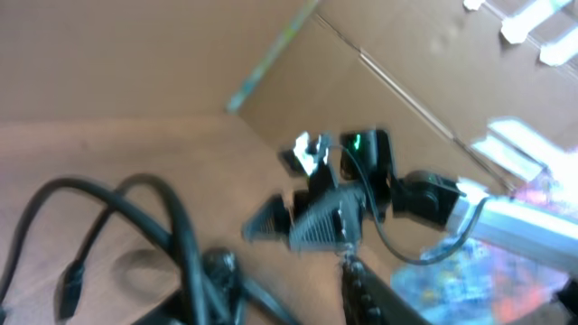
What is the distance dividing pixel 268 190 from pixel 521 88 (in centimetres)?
73.8

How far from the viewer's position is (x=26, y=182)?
423 mm

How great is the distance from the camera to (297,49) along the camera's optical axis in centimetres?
98.1

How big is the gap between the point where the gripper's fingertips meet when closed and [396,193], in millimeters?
319

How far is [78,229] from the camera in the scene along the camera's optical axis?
42.1 cm

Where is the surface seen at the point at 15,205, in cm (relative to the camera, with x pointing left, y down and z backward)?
(37.0, 5.7, -39.2)

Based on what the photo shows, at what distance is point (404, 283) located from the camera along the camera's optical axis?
96.0cm

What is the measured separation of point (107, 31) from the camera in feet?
1.60

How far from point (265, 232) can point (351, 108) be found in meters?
0.67

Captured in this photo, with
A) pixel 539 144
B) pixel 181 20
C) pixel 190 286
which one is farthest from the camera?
pixel 539 144

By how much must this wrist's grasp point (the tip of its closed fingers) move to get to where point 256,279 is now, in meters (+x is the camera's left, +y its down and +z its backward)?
(0.066, 0.194, -0.478)

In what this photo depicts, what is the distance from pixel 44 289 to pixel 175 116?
21.45 inches

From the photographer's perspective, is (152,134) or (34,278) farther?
(152,134)

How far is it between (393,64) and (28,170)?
88.9 centimetres

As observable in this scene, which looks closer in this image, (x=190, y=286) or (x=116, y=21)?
(x=190, y=286)

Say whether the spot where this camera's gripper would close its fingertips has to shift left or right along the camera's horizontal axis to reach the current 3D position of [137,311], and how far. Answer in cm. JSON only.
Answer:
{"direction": "left", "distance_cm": 20.6}

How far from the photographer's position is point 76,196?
0.46 m

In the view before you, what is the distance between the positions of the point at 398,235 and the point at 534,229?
633 millimetres

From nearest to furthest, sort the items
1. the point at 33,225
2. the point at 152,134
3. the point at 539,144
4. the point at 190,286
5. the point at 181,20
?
1. the point at 190,286
2. the point at 33,225
3. the point at 181,20
4. the point at 152,134
5. the point at 539,144

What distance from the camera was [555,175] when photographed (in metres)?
0.78

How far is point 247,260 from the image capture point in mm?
596

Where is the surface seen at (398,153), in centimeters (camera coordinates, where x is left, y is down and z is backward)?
(-34.1, -3.2, -92.0)

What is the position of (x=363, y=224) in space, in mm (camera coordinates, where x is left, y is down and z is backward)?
(-249, 207, -996)

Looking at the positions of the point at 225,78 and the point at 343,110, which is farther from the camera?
the point at 343,110

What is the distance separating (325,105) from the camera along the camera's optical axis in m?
0.98

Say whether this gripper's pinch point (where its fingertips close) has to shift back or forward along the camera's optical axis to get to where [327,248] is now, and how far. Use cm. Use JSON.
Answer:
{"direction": "forward", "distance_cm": 20.7}

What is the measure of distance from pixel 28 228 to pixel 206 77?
0.54 m
